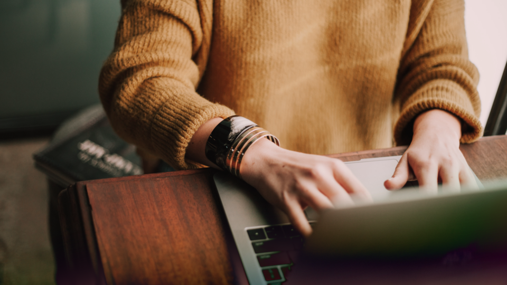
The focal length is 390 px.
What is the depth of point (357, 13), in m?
0.596
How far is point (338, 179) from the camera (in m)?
0.383
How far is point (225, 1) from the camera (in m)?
0.537
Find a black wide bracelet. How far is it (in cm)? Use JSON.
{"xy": [225, 138], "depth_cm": 42.1}
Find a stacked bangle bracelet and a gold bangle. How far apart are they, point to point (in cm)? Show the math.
Stacked bangle bracelet: at (234, 142), depth ≈ 41.6 cm
Gold bangle: at (244, 147), depth ≈ 41.4 cm
Difference in the image plane ≈ 1.2 cm
Depth difference = 41.6 - 41.4 = 0.2 cm
Total distance = √(difference in the image plane² + depth difference²) = √(1.2² + 0.2²) = 1.2 cm
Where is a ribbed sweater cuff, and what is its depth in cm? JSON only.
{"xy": [441, 102], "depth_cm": 51.3}
